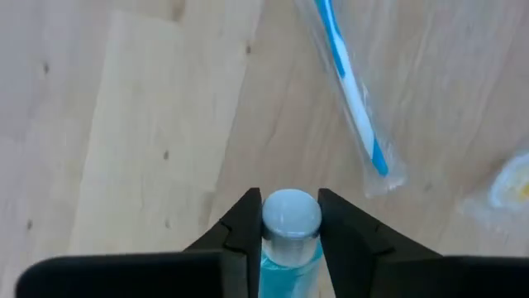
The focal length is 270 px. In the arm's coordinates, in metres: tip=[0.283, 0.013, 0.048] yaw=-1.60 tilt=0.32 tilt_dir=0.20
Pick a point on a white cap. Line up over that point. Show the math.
White cap: at (291, 207)
Where the gripper would land: (291, 198)
Gap right in the picture ≈ 0.000 m
Gap up in the picture ≈ 0.000 m
Picture right, in the arm's axes = (cos(yaw), sin(yaw)) = (cos(-1.60), sin(-1.60)) = (-0.029, -1.000)
Picture up, in the arm's axes = (-sin(yaw), cos(yaw)) = (1.000, -0.029)
Move = gap right × picture right + gap up × picture up = 0.000 × (-0.029, -1.000) + 0.000 × (1.000, -0.029) = (0.000, 0.000) m
New position = tip + move = (0.283, 0.013) + (0.000, 0.000) = (0.283, 0.013) m
Length of the move = √(0.000² + 0.000²) = 0.000 m
Lined up already (within 0.02 m)? 0.000 < 0.02, so yes
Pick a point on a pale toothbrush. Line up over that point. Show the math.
Pale toothbrush: at (340, 56)
Where the gripper would land: (291, 198)
Gap right in the picture ≈ 0.030 m
Gap up in the picture ≈ 0.072 m
Picture right, in the arm's axes = (cos(yaw), sin(yaw)) = (cos(-1.60), sin(-1.60)) = (-0.029, -1.000)
Picture up, in the arm's axes = (-sin(yaw), cos(yaw)) = (1.000, -0.029)
Move = gap right × picture right + gap up × picture up = 0.030 × (-0.029, -1.000) + 0.072 × (1.000, -0.029) = (0.071, -0.032) m
New position = tip + move = (0.283, 0.013) + (0.071, -0.032) = (0.354, -0.019) m
Length of the move = √(0.071² + (-0.032)²) = 0.078 m
Lined up already (within 0.02 m)? 0.078 ≥ 0.02, so no
